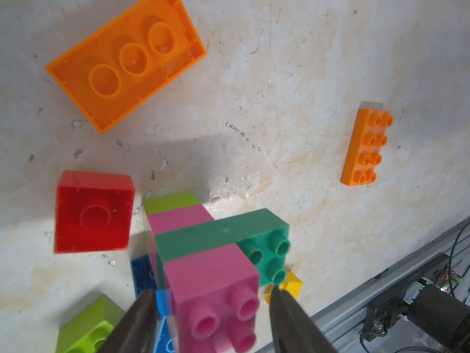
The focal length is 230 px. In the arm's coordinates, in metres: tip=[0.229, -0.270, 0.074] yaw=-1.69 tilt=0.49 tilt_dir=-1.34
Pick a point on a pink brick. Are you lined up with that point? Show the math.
Pink brick: pixel (209, 280)
Where the gripper would land: (209, 297)
Offset right in the image ≈ -0.005 m
Offset up in the image ≈ 0.020 m
Image right, in the arm's axes = (cos(yaw), sin(yaw)) = (cos(-1.69), sin(-1.69)) = (-0.119, -0.993)
Image up, in the arm's axes = (-sin(yaw), cos(yaw)) = (0.993, -0.119)
Move = offset right × image right + offset up × image up = -0.005 × (-0.119, -0.993) + 0.020 × (0.993, -0.119) = (0.020, 0.003) m
Target = tip + move = (0.229, -0.270) + (0.020, 0.003) = (0.249, -0.267) m
Length of the move = √(0.020² + 0.003²) = 0.02022 m
Lined up (within 0.02 m)? 0.02022 ≥ 0.02, so no
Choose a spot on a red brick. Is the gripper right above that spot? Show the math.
Red brick: pixel (94, 212)
Where the gripper would land: (209, 297)
Offset right in the image ≈ -0.040 m
Offset up in the image ≈ 0.027 m
Image right, in the arm's axes = (cos(yaw), sin(yaw)) = (cos(-1.69), sin(-1.69)) = (-0.119, -0.993)
Image up, in the arm's axes = (-sin(yaw), cos(yaw)) = (0.993, -0.119)
Move = offset right × image right + offset up × image up = -0.040 × (-0.119, -0.993) + 0.027 × (0.993, -0.119) = (0.032, 0.037) m
Target = tip + move = (0.229, -0.270) + (0.032, 0.037) = (0.261, -0.233) m
Length of the move = √(0.032² + 0.037²) = 0.049 m
Lined up (within 0.02 m)? 0.049 ≥ 0.02, so no
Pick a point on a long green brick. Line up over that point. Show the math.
Long green brick: pixel (227, 235)
Where the gripper would land: (209, 297)
Offset right in the image ≈ 0.013 m
Offset up in the image ≈ 0.020 m
Image right, in the arm's axes = (cos(yaw), sin(yaw)) = (cos(-1.69), sin(-1.69)) = (-0.119, -0.993)
Image up, in the arm's axes = (-sin(yaw), cos(yaw)) = (0.993, -0.119)
Move = offset right × image right + offset up × image up = 0.013 × (-0.119, -0.993) + 0.020 × (0.993, -0.119) = (0.018, -0.015) m
Target = tip + move = (0.229, -0.270) + (0.018, -0.015) = (0.247, -0.285) m
Length of the move = √(0.018² + (-0.015)²) = 0.023 m
Lined up to begin with (within 0.02 m)? 0.023 ≥ 0.02, so no
